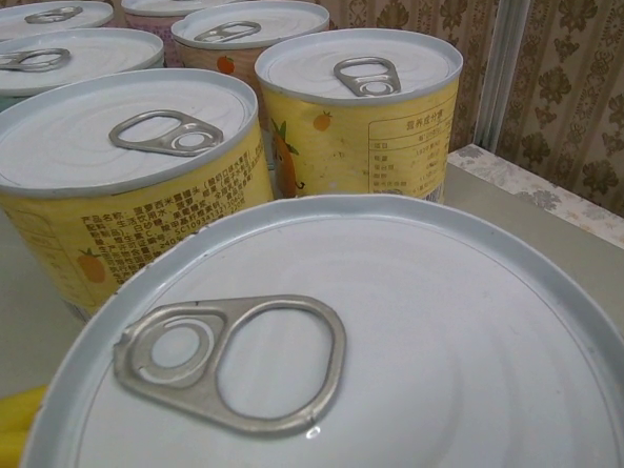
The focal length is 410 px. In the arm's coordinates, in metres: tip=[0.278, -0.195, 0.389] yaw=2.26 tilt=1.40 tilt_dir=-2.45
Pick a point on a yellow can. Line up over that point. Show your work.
Yellow can: at (120, 163)
Going straight down, the gripper lands at: (348, 366)
Error right in the picture ≈ -0.055 m
Error up in the picture ≈ 0.034 m
Picture right, in the arm's axes = (cos(yaw), sin(yaw)) = (cos(2.26), sin(2.26)) = (-0.636, 0.772)
Picture up, in the arm's axes = (-sin(yaw), cos(yaw)) = (-0.772, -0.636)
Move = error right × picture right + error up × picture up = -0.055 × (-0.636, 0.772) + 0.034 × (-0.772, -0.636) = (0.009, -0.064) m
Target = tip + move = (0.278, -0.195) + (0.009, -0.064) = (0.287, -0.259) m
Distance to move = √(0.009² + (-0.064)²) = 0.065 m
Lined up before moving (within 0.02 m)? 0.065 ≥ 0.02, so no
